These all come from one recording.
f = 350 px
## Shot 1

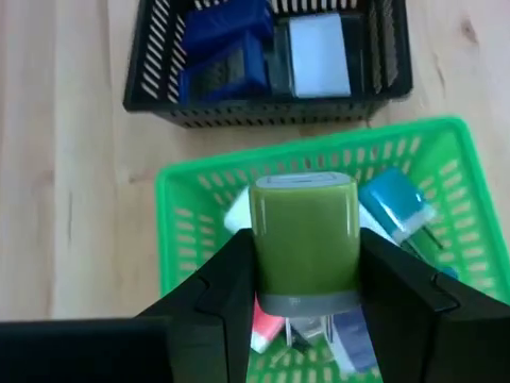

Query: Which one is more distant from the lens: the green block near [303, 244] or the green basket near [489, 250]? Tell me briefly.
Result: the green basket
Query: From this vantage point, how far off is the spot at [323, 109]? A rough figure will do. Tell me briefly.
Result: Looks like 189 millimetres.
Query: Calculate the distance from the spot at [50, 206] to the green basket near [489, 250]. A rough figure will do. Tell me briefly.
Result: Close to 269 millimetres.
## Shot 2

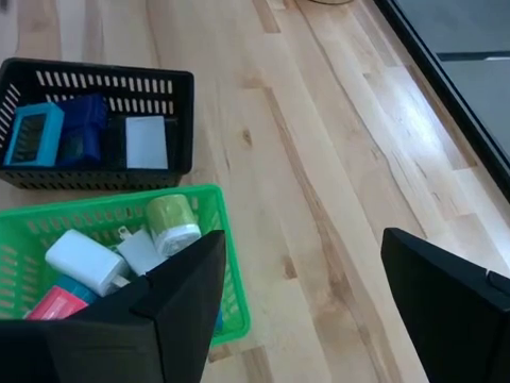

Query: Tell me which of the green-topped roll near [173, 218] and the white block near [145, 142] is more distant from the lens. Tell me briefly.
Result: The white block.
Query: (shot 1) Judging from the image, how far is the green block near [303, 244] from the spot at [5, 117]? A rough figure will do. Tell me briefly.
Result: About 293 millimetres apart.
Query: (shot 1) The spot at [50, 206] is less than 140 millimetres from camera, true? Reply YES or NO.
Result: NO
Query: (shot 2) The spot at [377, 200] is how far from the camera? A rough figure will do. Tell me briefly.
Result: I'd say 353 millimetres.
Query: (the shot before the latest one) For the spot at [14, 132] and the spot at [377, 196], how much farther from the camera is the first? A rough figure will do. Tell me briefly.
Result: About 100 millimetres.
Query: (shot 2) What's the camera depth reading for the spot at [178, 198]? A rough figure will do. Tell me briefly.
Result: The depth is 255 millimetres.
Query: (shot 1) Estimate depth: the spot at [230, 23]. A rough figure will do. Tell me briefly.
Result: 225 millimetres.
